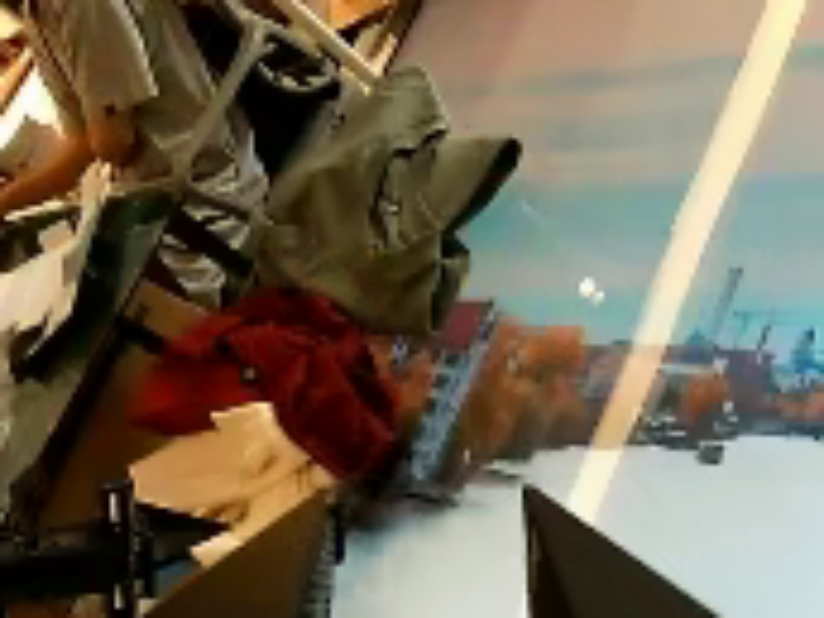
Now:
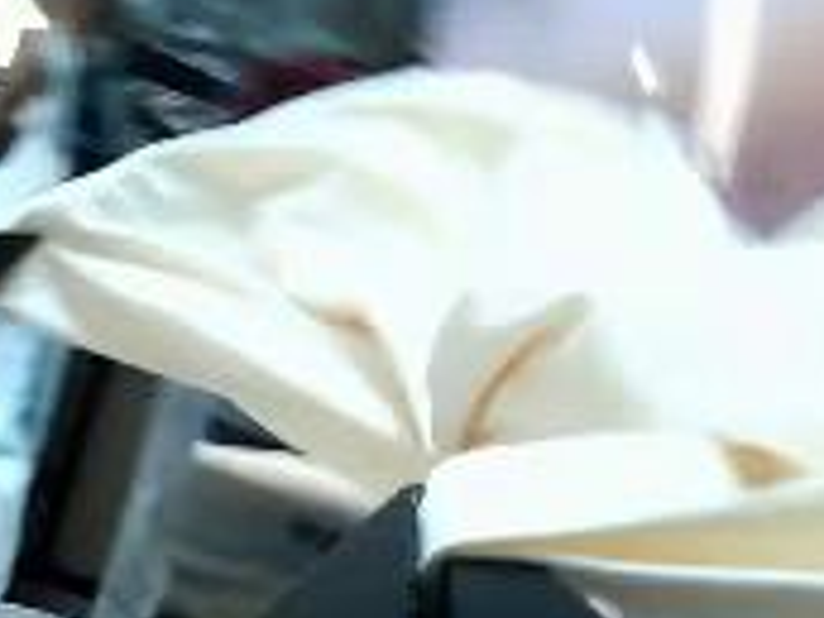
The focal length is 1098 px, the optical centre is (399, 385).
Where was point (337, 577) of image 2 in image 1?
on the gripper
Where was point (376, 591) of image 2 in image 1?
on the gripper
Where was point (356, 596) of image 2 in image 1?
on the gripper
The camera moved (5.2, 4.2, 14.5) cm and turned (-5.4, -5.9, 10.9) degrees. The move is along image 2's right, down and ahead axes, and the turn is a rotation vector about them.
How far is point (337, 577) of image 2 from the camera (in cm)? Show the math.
In image 1: it moves with the camera, so can't triangulate
Depth by eye ≈ 13.0 cm
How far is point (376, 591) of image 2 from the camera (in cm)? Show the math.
In image 1: it moves with the camera, so can't triangulate
Depth by eye ≈ 12.6 cm
